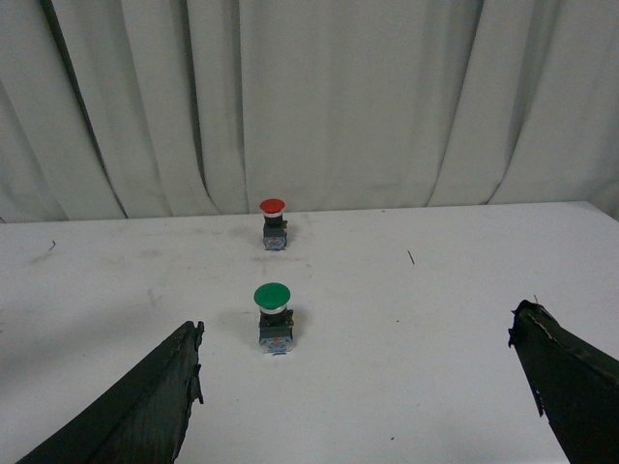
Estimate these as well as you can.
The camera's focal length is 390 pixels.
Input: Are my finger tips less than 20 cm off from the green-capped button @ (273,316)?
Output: No
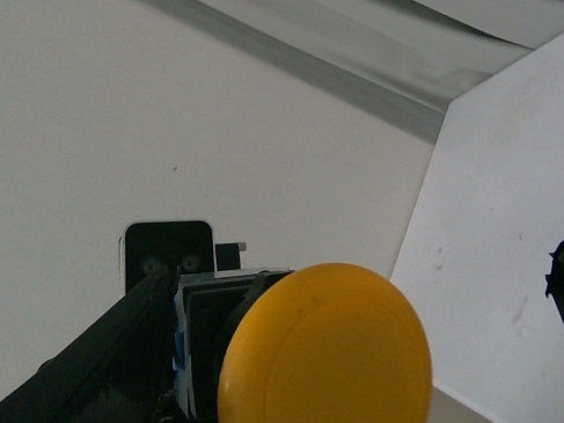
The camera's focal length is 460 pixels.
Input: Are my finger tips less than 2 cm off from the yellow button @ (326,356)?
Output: No
